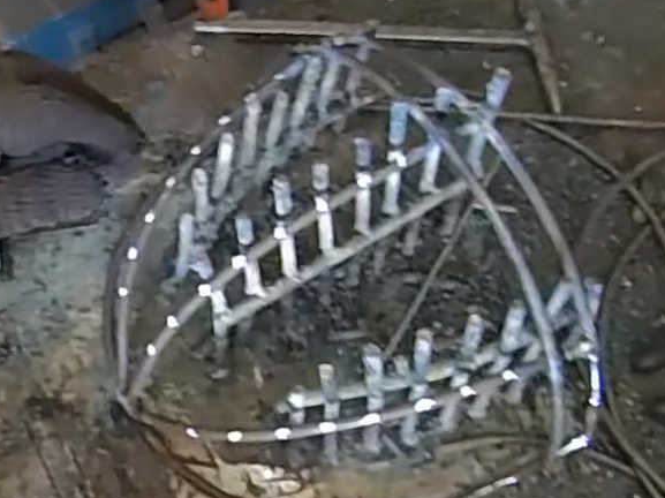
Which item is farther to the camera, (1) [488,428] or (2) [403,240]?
(2) [403,240]

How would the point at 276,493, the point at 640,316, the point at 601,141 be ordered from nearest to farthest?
the point at 276,493 → the point at 640,316 → the point at 601,141

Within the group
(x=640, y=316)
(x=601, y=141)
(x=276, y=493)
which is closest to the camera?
(x=276, y=493)

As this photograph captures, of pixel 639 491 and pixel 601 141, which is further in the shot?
pixel 601 141

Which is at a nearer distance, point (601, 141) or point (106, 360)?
point (106, 360)

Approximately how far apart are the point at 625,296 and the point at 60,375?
0.290 meters

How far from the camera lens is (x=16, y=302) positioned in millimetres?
410

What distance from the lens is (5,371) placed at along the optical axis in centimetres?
39.5

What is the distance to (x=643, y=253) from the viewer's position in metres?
0.441

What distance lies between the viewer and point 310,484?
0.381 metres

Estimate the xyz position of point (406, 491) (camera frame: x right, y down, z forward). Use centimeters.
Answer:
(3.4, 11.2, 38.3)

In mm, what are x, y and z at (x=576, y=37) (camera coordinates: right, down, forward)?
(158, -137, 515)

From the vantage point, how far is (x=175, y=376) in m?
0.399

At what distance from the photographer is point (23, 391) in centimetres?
39.2

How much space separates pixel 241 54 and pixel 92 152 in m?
0.122

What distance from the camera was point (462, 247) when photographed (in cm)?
44.6

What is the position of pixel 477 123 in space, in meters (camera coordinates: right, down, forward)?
(0.063, -0.054, 0.347)

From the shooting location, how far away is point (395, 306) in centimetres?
42.6

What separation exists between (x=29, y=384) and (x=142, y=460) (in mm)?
66

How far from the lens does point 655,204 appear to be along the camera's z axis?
0.455 m

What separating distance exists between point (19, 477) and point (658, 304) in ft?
1.068

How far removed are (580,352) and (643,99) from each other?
22.3cm

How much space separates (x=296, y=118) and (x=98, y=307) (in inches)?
5.41
